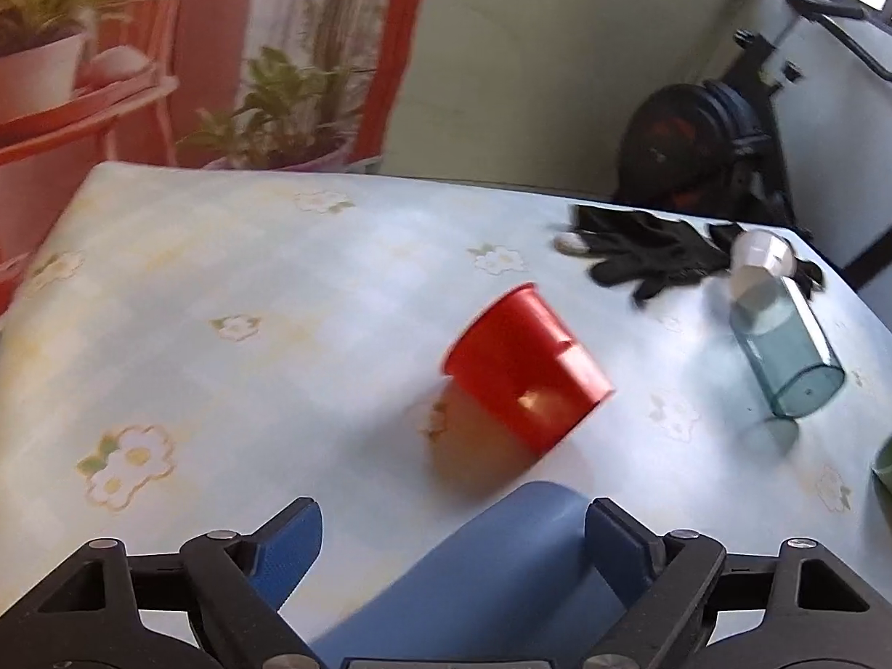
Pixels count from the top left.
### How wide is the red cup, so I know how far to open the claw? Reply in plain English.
To fit around the red cup, the fingers should spread 6.6 centimetres.

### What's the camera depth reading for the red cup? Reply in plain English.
The range from the camera to the red cup is 24.6 centimetres.

